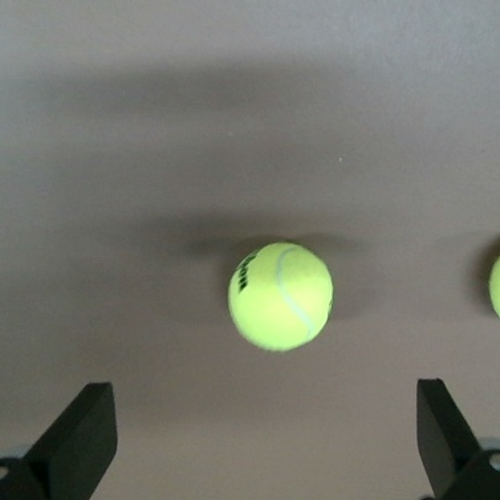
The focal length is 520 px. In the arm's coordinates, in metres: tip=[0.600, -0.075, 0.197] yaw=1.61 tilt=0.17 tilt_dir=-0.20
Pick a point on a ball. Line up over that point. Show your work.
Ball: at (280, 287)
Going straight down, the gripper lands at: (292, 211)
Gap right in the image: about -0.004 m
Gap up in the image: about -0.029 m
Image right, in the arm's axes = (cos(yaw), sin(yaw)) = (cos(1.61), sin(1.61)) = (-0.039, 0.999)
Image up, in the arm's axes = (-sin(yaw), cos(yaw)) = (-0.999, -0.039)
Move = gap right * image right + gap up * image up = -0.004 * (-0.039, 0.999) + (-0.029) * (-0.999, -0.039) = (0.029, -0.003) m
Goal = tip + move = (0.600, -0.075) + (0.029, -0.003) = (0.629, -0.078) m
Length of the move = sqrt(0.029^2 + (-0.003)^2) = 0.029 m
Lined up before moving (within 0.02 m)? 0.029 >= 0.02, so no
